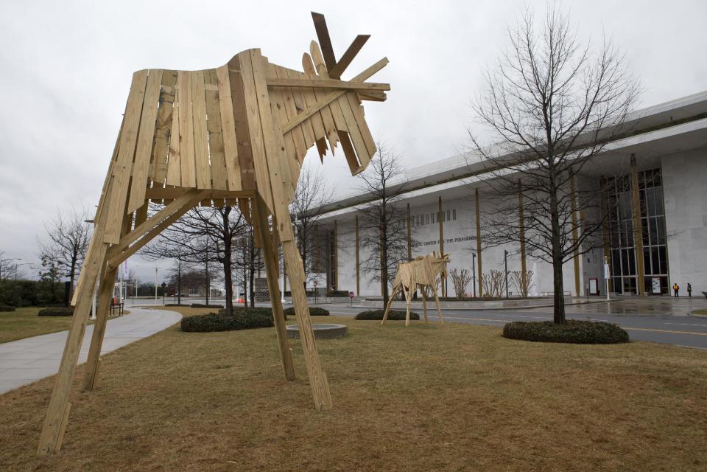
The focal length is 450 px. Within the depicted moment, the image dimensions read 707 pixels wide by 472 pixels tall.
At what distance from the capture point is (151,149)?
4320 mm

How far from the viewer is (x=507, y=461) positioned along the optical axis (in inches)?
128

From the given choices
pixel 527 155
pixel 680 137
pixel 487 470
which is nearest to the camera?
pixel 487 470

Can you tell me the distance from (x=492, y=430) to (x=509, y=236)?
9.36m

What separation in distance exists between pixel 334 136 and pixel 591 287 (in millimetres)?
42691

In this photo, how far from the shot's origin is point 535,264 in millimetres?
42500

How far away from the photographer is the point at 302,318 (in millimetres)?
4387

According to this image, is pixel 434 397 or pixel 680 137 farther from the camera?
pixel 680 137

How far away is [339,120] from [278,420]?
124 inches

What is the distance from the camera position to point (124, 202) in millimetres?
4113

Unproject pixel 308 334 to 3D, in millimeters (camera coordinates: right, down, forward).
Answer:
(-442, 975, 4426)

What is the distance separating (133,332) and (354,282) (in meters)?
50.1

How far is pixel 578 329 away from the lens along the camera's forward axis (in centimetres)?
980

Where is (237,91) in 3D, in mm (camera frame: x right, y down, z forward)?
(-1232, -1537, 4738)

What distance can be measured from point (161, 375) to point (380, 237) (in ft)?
47.3

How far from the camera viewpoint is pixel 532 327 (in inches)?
416

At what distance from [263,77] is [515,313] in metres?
22.6

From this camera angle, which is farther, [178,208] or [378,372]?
[378,372]

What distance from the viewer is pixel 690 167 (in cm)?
3534

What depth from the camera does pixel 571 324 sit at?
35.5 feet

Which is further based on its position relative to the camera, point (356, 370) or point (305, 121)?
point (356, 370)

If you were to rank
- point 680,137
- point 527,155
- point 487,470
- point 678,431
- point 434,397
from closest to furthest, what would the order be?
point 487,470 → point 678,431 → point 434,397 → point 527,155 → point 680,137

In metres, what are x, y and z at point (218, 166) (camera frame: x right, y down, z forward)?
(-1.36, -0.70, 4.48)
